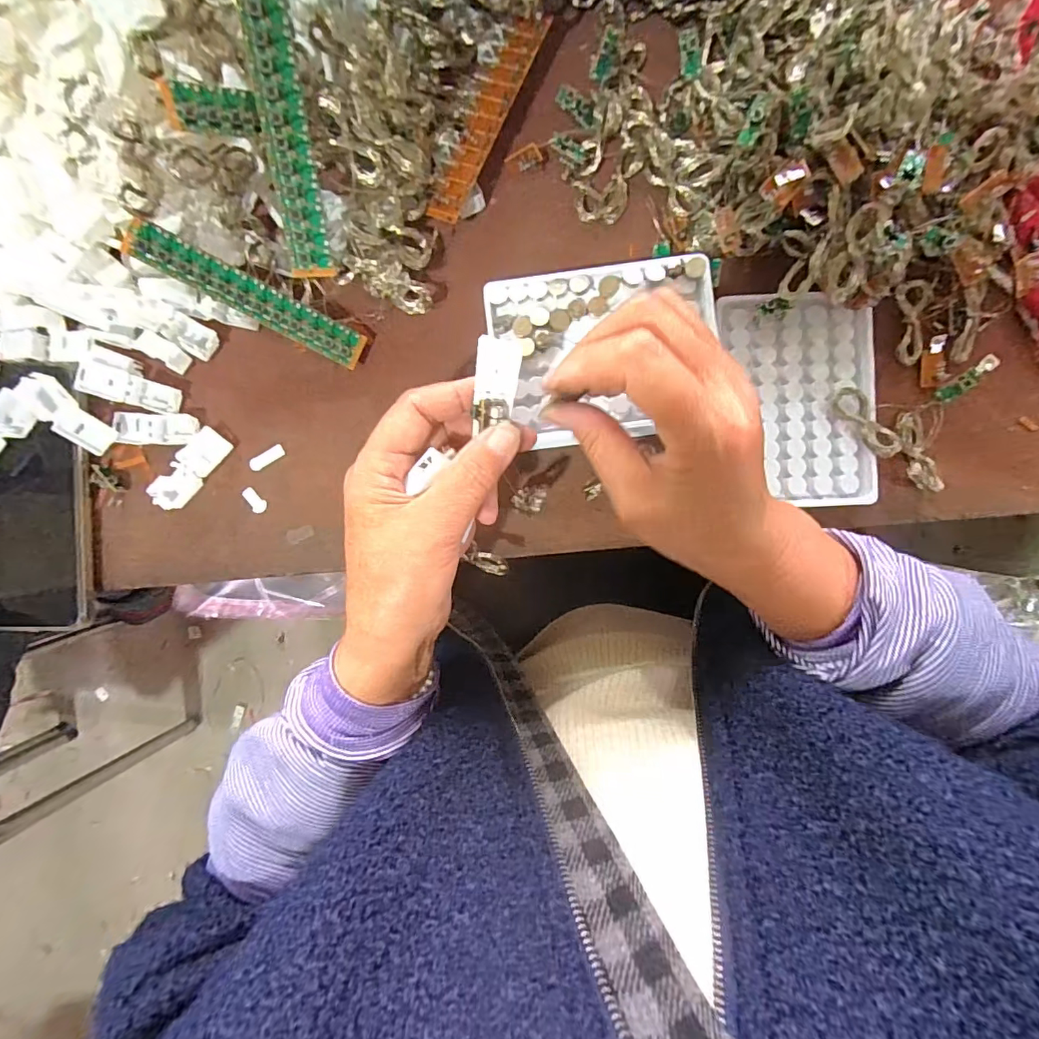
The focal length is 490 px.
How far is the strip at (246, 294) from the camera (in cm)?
28.4
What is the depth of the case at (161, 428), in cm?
31.1
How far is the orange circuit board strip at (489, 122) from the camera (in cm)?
28.5
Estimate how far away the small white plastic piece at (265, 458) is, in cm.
31.5
